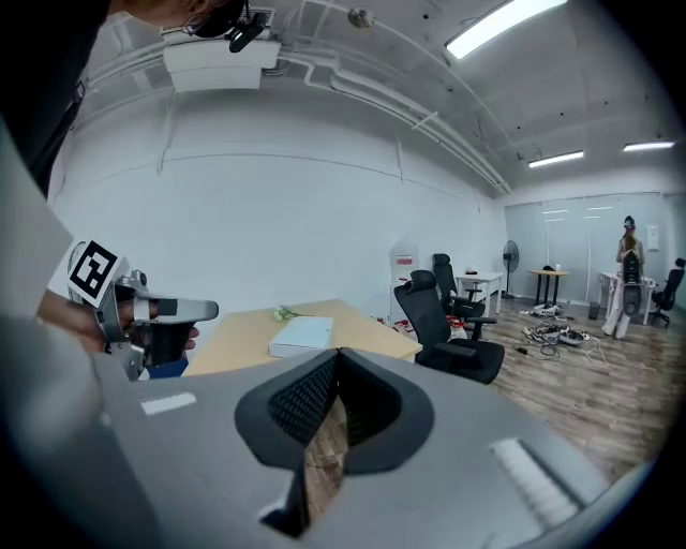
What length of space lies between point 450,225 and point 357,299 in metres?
2.073

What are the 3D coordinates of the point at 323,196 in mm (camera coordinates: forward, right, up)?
(1490, -170, 726)

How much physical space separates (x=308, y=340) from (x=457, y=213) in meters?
3.124

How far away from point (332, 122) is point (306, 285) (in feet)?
6.179

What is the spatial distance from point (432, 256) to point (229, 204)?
8.147 feet

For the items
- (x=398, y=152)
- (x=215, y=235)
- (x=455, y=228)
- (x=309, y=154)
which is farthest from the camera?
(x=455, y=228)

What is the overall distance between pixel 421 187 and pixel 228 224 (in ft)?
7.963

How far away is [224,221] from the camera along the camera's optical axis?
115.8 centimetres

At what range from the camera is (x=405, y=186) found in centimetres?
191.9

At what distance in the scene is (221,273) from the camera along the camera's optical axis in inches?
45.76

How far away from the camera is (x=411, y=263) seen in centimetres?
162.0

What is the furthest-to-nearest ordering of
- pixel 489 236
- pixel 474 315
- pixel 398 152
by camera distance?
1. pixel 489 236
2. pixel 398 152
3. pixel 474 315

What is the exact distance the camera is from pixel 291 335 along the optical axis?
72.1 centimetres

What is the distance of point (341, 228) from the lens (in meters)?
1.574

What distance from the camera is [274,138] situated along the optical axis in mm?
1274

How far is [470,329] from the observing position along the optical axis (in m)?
1.494

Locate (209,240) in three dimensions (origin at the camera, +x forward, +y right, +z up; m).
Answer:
(1.113, -1.080, 0.253)

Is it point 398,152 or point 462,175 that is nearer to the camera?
point 398,152

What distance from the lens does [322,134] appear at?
1461 millimetres

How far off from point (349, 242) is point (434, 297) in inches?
37.75

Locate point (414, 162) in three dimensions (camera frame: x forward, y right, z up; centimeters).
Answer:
(200.2, 108.1, 160.1)

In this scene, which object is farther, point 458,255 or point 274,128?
point 458,255

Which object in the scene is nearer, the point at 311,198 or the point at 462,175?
the point at 311,198
